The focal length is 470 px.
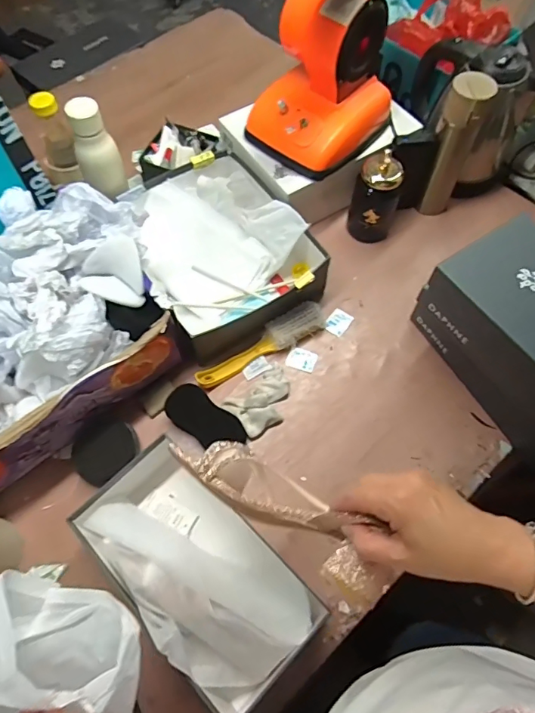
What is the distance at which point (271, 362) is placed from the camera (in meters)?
0.748

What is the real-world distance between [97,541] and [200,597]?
0.147m

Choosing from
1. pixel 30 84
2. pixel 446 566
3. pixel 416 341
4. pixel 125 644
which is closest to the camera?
pixel 446 566

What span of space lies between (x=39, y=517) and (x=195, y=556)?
0.240 metres

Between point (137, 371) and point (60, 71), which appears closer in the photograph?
point (137, 371)

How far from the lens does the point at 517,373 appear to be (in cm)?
58.2

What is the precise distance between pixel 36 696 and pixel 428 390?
60.1cm

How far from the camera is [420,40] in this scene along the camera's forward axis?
85.3 cm

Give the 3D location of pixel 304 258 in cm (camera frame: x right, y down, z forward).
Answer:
(6.3, -16.9, 81.0)

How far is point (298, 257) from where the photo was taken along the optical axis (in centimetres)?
81.6

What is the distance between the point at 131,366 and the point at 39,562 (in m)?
0.288

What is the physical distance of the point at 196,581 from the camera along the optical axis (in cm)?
54.6

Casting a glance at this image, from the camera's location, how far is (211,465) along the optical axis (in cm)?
42.3

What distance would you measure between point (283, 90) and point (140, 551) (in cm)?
71.0

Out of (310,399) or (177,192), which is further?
(177,192)

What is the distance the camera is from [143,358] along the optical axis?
25.61 inches

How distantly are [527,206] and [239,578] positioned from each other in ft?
2.660

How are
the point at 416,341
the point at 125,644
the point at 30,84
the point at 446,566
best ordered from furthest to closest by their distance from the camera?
1. the point at 30,84
2. the point at 416,341
3. the point at 125,644
4. the point at 446,566

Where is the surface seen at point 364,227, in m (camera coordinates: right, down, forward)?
(0.172, -0.228, 0.829)

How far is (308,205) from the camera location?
85.8cm

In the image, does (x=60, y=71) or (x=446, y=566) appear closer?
(x=446, y=566)

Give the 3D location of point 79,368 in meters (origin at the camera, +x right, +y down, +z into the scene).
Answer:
(-0.240, 0.016, 0.599)

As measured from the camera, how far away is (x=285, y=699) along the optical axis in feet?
1.826
